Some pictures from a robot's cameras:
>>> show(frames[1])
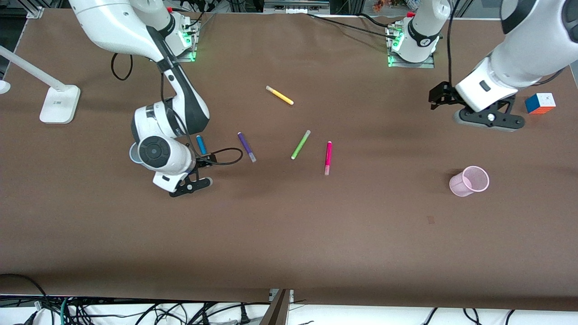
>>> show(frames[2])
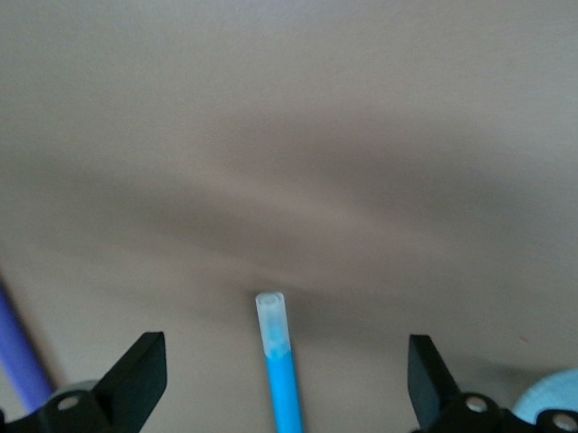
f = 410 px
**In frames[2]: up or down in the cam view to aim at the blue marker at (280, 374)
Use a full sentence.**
In the camera picture, the vertical way to aim at the blue marker at (280, 374) is down.

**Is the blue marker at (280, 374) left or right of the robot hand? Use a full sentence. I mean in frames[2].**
With respect to the fingers, the blue marker at (280, 374) is located on the left.

